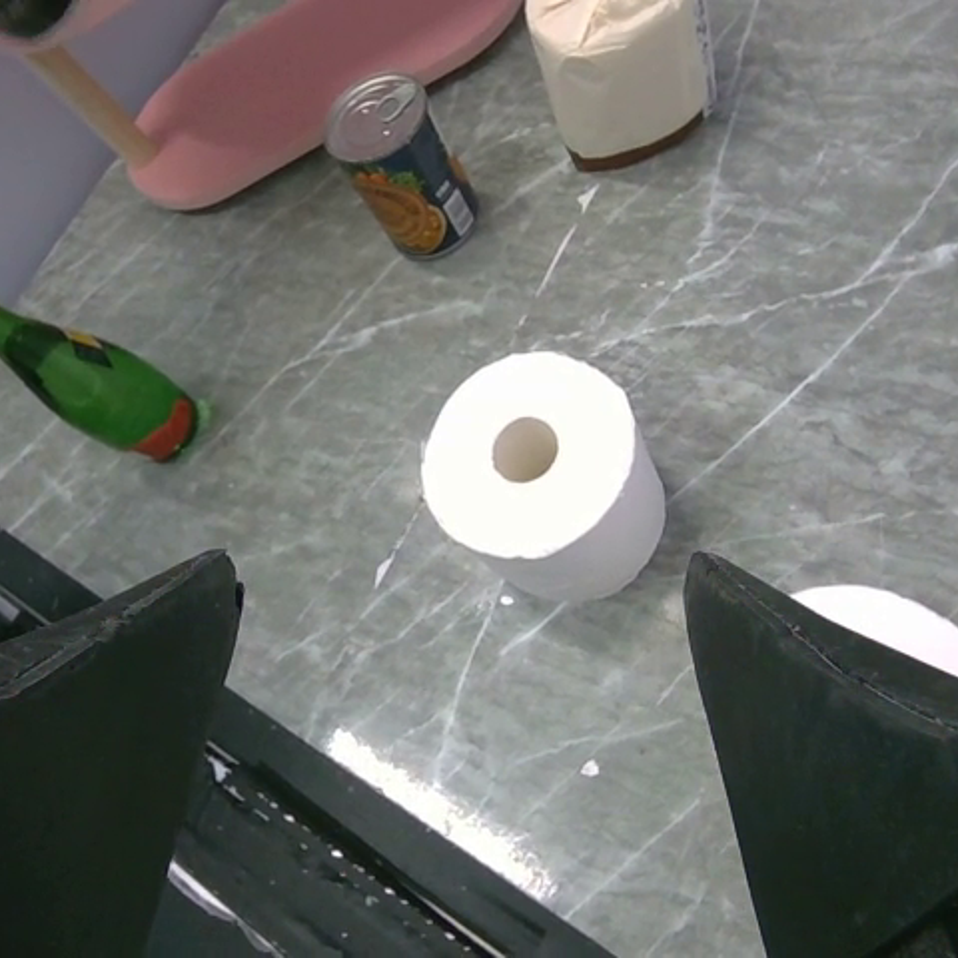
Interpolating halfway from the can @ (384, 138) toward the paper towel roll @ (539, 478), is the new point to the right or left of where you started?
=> right
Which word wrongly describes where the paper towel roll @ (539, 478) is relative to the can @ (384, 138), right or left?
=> left
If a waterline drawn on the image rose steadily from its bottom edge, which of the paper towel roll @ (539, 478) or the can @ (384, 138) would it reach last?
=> the can
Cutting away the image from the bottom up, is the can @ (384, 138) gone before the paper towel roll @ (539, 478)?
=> no
